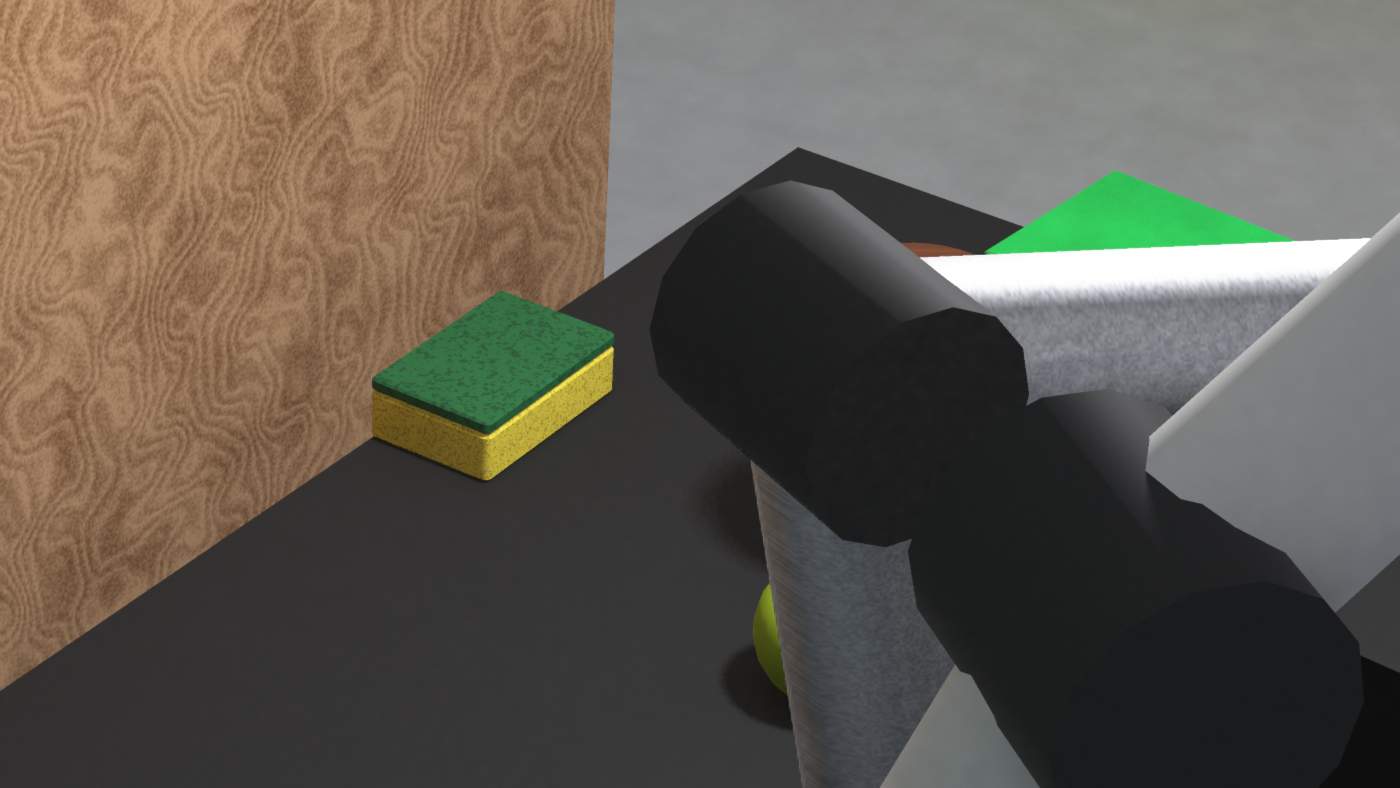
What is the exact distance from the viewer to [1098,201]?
1.868 metres

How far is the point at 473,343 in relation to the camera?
5.967ft

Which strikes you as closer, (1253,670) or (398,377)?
(1253,670)

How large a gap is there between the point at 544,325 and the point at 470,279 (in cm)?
23.5

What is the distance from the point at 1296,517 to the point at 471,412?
40.86 inches

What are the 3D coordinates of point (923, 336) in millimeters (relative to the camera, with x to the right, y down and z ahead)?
(49, -13, 937)

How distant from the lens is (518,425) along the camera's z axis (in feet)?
5.856

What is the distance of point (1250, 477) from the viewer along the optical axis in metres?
0.754

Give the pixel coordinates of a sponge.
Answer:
[492, 385]

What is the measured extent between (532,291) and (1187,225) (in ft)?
1.309

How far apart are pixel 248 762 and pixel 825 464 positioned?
70.6 centimetres

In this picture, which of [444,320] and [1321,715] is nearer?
[1321,715]

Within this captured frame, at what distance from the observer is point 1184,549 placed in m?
0.741

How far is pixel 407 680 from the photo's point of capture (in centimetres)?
165.6

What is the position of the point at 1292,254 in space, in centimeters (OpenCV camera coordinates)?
(14.1, -3.3, 100.7)

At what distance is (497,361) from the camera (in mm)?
1807

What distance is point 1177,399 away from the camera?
986 mm

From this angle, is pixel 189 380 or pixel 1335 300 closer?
pixel 1335 300
